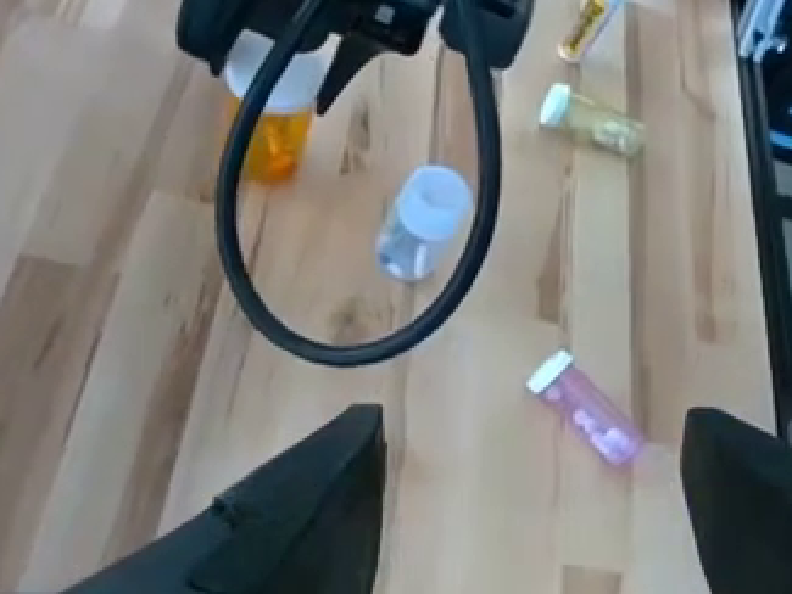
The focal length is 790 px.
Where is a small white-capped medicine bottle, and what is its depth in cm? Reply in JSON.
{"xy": [432, 205], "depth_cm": 36.7}
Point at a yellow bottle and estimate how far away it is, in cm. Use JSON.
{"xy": [274, 154], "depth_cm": 39.8}
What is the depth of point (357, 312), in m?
0.394
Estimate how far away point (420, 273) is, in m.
0.413
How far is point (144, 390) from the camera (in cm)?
34.3
